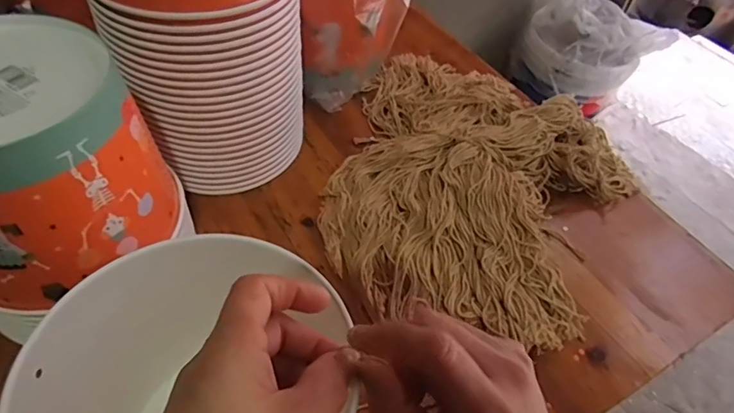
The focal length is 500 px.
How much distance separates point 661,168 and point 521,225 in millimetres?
1404

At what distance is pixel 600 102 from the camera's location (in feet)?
4.502

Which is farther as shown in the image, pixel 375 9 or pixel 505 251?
pixel 375 9

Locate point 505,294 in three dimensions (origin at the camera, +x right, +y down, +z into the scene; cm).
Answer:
(11.2, 7.1, 40.6)

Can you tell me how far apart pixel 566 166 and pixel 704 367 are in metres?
0.960

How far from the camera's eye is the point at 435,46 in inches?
27.32

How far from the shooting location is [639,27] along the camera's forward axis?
1300mm

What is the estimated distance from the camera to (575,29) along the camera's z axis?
125.7cm

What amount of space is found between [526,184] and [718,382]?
3.338ft

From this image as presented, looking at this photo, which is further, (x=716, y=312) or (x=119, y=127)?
(x=716, y=312)

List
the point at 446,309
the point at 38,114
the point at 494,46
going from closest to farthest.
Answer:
the point at 38,114 < the point at 446,309 < the point at 494,46

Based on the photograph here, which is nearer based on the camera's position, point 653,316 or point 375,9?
point 653,316

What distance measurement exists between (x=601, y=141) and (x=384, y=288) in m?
0.307

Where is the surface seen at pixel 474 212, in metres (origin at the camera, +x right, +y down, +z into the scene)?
(0.096, 0.005, 0.451)

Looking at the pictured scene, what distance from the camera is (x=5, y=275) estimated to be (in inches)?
12.35

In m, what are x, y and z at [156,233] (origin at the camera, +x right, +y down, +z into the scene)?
(-0.154, 0.020, 0.369)

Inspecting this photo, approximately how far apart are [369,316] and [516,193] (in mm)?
172

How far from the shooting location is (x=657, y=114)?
189.0 centimetres

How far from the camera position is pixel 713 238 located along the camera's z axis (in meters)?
1.452

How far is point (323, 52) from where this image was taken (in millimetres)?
560

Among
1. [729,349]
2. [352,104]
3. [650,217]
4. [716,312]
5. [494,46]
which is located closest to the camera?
[716,312]

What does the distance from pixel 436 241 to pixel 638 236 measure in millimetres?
220

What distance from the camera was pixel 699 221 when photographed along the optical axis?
4.829 feet
